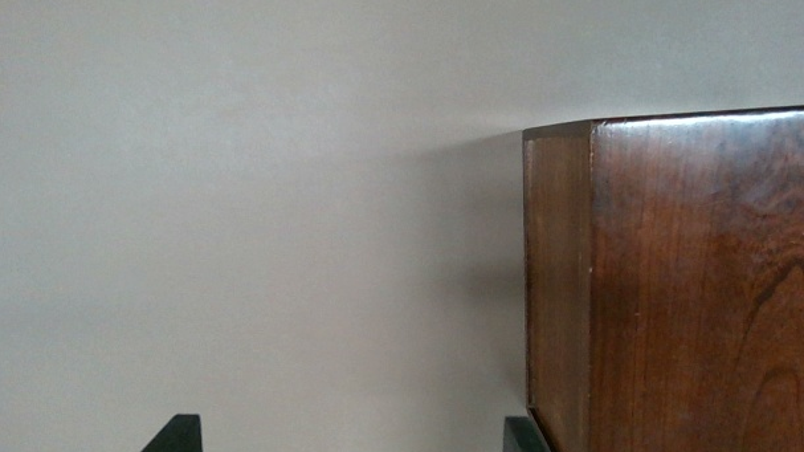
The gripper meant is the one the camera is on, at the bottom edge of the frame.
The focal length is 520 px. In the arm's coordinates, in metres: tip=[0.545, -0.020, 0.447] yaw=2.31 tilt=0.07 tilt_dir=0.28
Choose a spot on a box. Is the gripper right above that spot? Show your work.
Box: pixel (684, 309)
Spot straight below the gripper: (387, 244)
Offset right in the picture ≈ 0.238 m
Offset up in the picture ≈ -0.026 m
Picture right, in the arm's axes = (cos(yaw), sin(yaw)) = (cos(2.31), sin(2.31)) = (-0.674, 0.739)
Picture up, in the arm's axes = (-sin(yaw), cos(yaw)) = (-0.739, -0.674)
Move = offset right × picture right + offset up × picture up = 0.238 × (-0.674, 0.739) + (-0.026) × (-0.739, -0.674) = (-0.141, 0.193) m
New position = tip + move = (0.545, -0.020) + (-0.141, 0.193) = (0.404, 0.173) m
Distance to move = √((-0.141)² + 0.193²) = 0.239 m
Lined up (within 0.02 m)? 0.239 ≥ 0.02, so no
